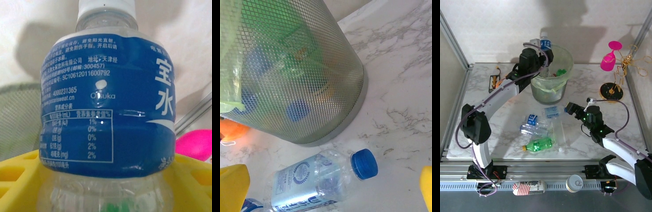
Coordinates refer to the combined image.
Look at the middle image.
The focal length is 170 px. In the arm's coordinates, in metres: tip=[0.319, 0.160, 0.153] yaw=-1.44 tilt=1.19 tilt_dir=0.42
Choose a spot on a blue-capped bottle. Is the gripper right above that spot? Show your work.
Blue-capped bottle: pixel (318, 179)
Where the gripper would land: (412, 208)
Gap right in the picture ≈ -0.082 m
Gap up in the picture ≈ 0.030 m
Picture right, in the arm's axes = (cos(yaw), sin(yaw)) = (cos(-1.44), sin(-1.44)) = (0.130, -0.991)
Picture up, in the arm's axes = (-sin(yaw), cos(yaw)) = (0.991, 0.130)
Move = gap right × picture right + gap up × picture up = -0.082 × (0.130, -0.991) + 0.030 × (0.991, 0.130) = (0.019, 0.085) m
Target = tip + move = (0.319, 0.160) + (0.019, 0.085) = (0.338, 0.245) m
Length of the move = √(0.019² + 0.085²) = 0.087 m
Lined up (within 0.02 m)? 0.087 ≥ 0.02, so no
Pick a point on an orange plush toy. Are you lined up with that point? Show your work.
Orange plush toy: pixel (225, 128)
Where the gripper would land: (412, 208)
Gap right in the picture ≈ -0.372 m
Gap up in the picture ≈ 0.190 m
Picture right, in the arm's axes = (cos(yaw), sin(yaw)) = (cos(-1.44), sin(-1.44)) = (0.130, -0.991)
Picture up, in the arm's axes = (-sin(yaw), cos(yaw)) = (0.991, 0.130)
Move = gap right × picture right + gap up × picture up = -0.372 × (0.130, -0.991) + 0.190 × (0.991, 0.130) = (0.140, 0.393) m
Target = tip + move = (0.319, 0.160) + (0.140, 0.393) = (0.459, 0.553) m
Length of the move = √(0.140² + 0.393²) = 0.417 m
Lined up (within 0.02 m)? 0.417 ≥ 0.02, so no
